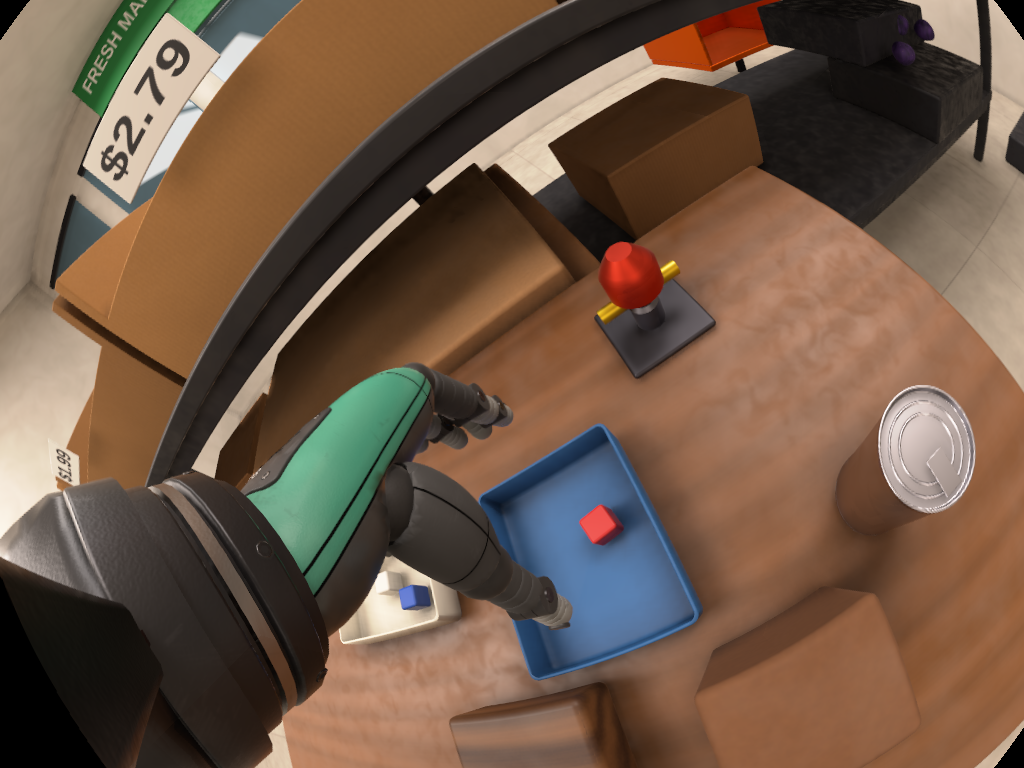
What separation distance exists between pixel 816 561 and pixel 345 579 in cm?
29.8

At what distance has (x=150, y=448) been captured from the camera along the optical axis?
0.646m

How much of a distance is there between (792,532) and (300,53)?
0.725 m

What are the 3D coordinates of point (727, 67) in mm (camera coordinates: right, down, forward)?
(1724, -2532, 1838)

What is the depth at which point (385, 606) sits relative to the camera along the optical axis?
0.382 metres

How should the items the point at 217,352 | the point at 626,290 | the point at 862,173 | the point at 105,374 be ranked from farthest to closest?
the point at 862,173 → the point at 105,374 → the point at 217,352 → the point at 626,290

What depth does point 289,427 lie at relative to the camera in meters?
0.714

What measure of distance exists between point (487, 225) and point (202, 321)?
0.552m

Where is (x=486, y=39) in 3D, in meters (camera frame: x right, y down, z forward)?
(-0.034, -0.461, 0.345)

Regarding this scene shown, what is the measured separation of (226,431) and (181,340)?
15.085ft

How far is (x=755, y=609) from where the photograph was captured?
7.72 inches

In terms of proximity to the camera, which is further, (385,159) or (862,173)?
(862,173)

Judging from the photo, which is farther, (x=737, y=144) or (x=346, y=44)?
(x=737, y=144)

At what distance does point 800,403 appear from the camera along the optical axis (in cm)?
24.4

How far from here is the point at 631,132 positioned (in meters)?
0.819

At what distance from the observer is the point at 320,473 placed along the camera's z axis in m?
0.077

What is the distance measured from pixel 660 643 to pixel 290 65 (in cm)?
73.7

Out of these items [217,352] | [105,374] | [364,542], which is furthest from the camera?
[105,374]

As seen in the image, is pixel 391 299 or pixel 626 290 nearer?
pixel 626 290

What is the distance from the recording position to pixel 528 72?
0.980 ft

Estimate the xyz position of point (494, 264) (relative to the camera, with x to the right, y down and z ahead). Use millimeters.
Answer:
(-26, -176, 528)

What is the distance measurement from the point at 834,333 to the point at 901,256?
4.335ft

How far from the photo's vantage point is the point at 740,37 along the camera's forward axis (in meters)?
1.307
